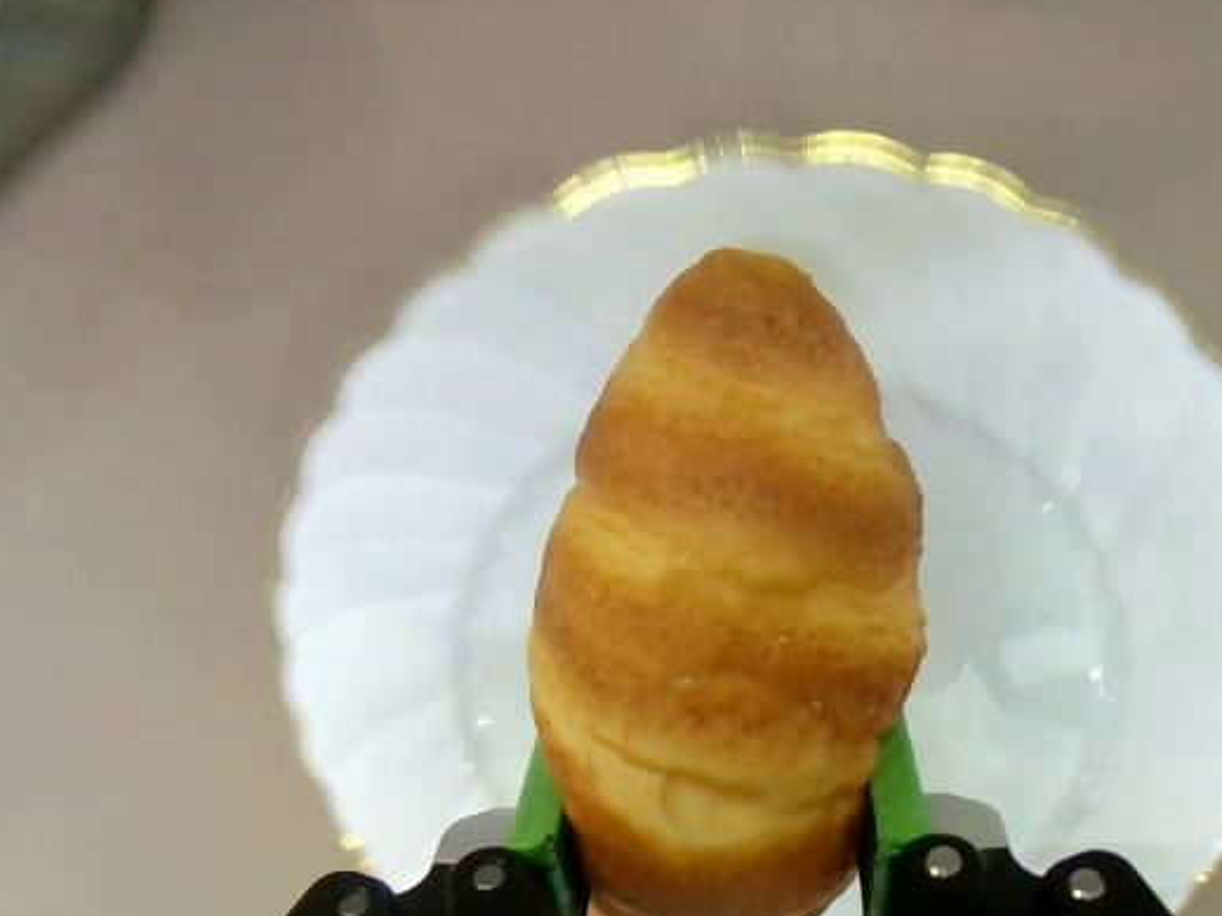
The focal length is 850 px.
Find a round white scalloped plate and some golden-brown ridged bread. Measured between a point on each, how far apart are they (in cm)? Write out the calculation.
Round white scalloped plate: pixel (1128, 599), depth ≈ 13.5 cm
Golden-brown ridged bread: pixel (728, 599), depth ≈ 10.4 cm
Difference in the image plane ≈ 7.1 cm
Depth difference = 13.5 − 10.4 = 3.1 cm
Total distance = √(difference in the image plane² + depth difference²) = √(7.1² + 3.1²) = 7.7 cm
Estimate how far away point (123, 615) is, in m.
0.17
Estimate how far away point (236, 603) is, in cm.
16.5
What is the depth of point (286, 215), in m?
0.13
